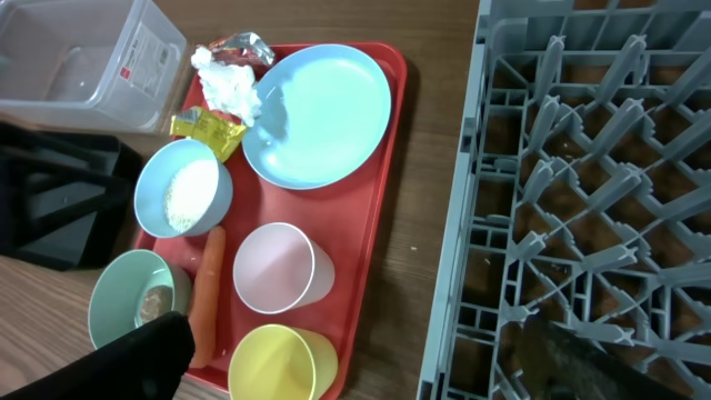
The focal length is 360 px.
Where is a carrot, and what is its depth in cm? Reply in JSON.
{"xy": [206, 288], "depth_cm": 39.0}
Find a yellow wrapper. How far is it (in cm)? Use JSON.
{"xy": [196, 123], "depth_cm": 41.4}
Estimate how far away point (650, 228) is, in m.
0.292
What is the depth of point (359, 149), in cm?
39.8
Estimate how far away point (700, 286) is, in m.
0.248
